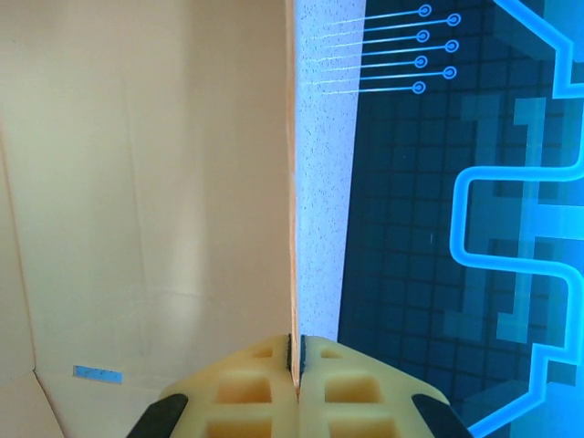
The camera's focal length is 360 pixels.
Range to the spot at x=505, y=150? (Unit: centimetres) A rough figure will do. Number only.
46
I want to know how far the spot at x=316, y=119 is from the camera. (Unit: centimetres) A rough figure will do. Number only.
38
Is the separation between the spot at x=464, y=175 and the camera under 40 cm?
No
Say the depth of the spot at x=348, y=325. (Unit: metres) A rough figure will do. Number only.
0.53
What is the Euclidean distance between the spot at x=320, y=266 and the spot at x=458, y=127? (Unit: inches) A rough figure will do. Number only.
11
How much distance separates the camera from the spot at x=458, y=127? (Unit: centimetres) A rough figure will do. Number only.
48
